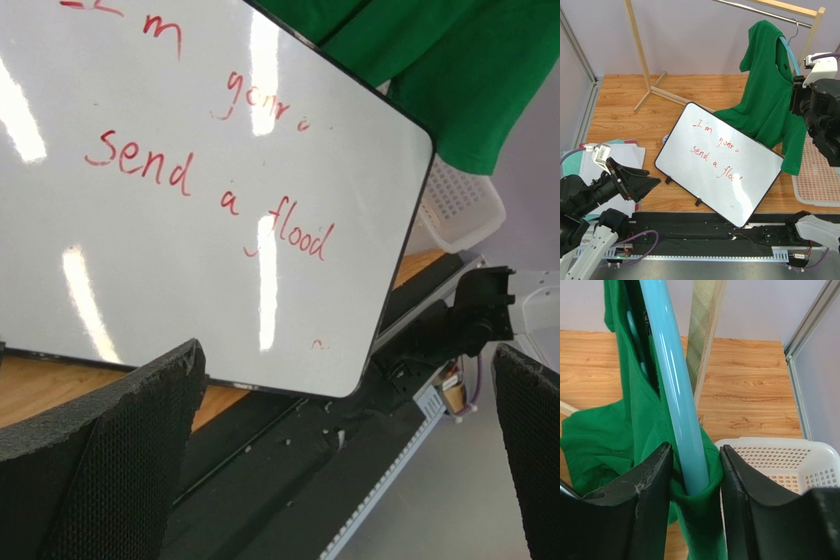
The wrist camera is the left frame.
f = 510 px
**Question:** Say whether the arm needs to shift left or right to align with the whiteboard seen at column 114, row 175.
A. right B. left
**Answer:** B.

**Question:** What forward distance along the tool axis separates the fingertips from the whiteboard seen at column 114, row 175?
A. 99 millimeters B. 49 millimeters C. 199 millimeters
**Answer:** C.

